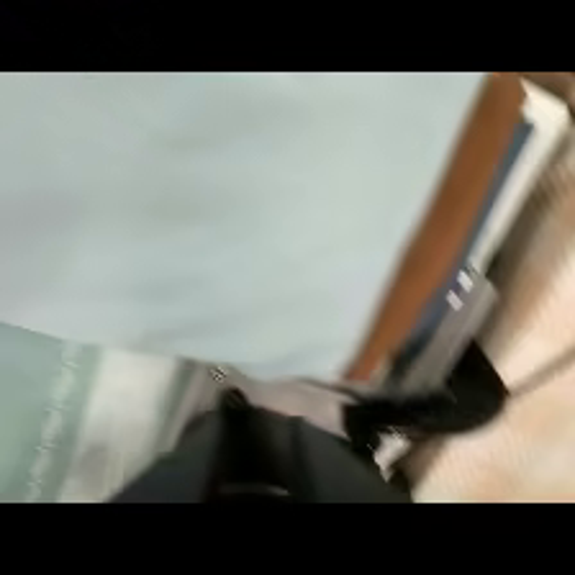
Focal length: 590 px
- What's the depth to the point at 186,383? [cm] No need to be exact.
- The depth is 43 cm.
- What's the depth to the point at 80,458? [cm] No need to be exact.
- The depth is 45 cm.
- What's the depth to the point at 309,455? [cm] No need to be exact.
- The depth is 16 cm.
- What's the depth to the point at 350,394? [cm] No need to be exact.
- The depth is 45 cm.
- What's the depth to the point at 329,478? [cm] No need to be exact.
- The depth is 15 cm.
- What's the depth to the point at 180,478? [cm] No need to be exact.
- The depth is 14 cm.
